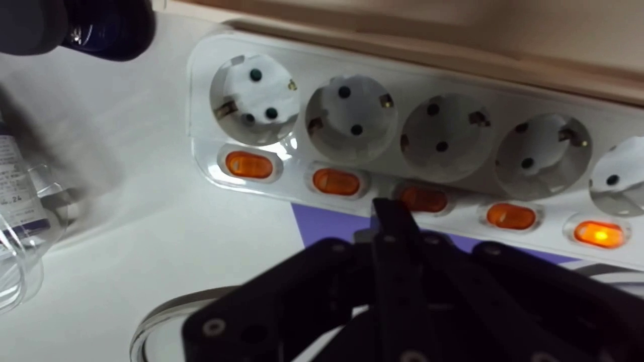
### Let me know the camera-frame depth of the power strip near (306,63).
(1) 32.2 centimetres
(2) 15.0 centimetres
2

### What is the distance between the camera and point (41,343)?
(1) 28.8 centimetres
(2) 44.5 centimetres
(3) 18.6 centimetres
1

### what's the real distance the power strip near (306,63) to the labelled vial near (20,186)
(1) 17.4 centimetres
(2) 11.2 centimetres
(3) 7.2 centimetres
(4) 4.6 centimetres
1

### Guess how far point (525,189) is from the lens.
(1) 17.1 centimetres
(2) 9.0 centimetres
1

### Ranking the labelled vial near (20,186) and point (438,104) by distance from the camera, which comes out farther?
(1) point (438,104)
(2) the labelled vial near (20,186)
2

